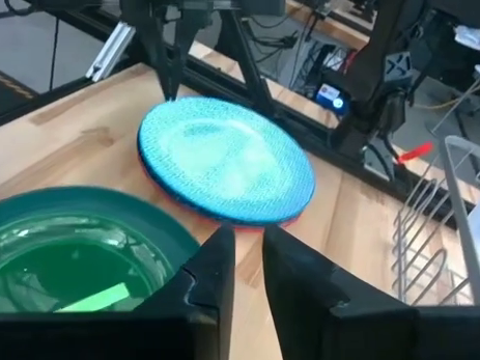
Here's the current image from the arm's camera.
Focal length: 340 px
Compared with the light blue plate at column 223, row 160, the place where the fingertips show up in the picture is lower.
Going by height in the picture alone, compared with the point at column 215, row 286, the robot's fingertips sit higher.
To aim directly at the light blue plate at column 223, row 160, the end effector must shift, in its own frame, down.
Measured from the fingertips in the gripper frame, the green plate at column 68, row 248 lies 13 centimeters to the left, 8 centimeters down and 13 centimeters forward.
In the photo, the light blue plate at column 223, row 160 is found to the left of the gripper.
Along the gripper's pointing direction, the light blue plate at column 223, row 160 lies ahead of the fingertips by 29 centimeters.
